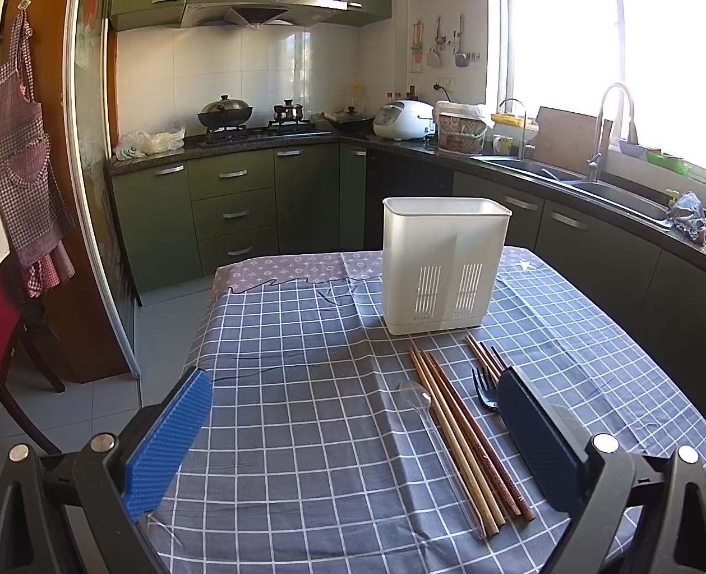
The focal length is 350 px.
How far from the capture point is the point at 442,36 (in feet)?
5.212

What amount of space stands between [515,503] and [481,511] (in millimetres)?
31

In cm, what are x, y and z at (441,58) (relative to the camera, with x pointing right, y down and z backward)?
(52.4, -133.9, -166.2)

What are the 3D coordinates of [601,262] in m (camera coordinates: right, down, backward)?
(0.700, -0.063, -0.785)

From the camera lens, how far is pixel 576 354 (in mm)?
375

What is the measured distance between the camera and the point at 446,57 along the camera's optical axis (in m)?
1.635

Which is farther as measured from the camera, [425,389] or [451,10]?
[451,10]

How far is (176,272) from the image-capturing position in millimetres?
1726

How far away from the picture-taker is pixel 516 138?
140.0cm

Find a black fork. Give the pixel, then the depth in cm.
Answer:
(484,390), 33.1 cm

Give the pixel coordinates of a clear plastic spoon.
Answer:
(427,424)

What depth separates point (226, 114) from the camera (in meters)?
1.594

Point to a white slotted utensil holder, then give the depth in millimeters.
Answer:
[444, 267], 377 millimeters

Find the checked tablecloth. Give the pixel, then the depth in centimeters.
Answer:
(301, 413), 31.4 centimeters

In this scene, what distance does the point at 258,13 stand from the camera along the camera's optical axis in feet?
4.791

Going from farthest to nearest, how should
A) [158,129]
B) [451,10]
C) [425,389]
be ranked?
[158,129] → [451,10] → [425,389]

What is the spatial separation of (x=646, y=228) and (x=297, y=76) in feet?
7.301

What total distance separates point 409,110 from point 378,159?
0.984 ft

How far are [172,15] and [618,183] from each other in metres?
2.377

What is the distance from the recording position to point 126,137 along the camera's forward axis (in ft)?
4.728

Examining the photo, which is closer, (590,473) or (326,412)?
(590,473)
